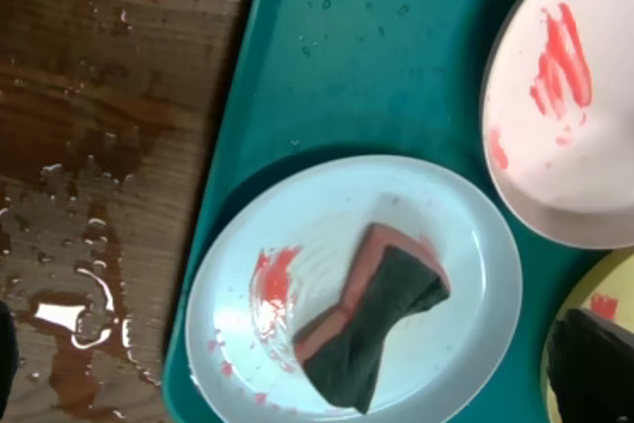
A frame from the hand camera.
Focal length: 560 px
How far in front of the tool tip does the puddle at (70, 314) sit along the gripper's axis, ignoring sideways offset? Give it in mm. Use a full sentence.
Only counting the approach direction, the puddle at (70, 314) is forward of the fingertip plane by 149 millimetres.
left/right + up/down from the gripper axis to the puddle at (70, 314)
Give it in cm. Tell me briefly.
You'd move 11.2 centimetres to the left and 14.0 centimetres down.
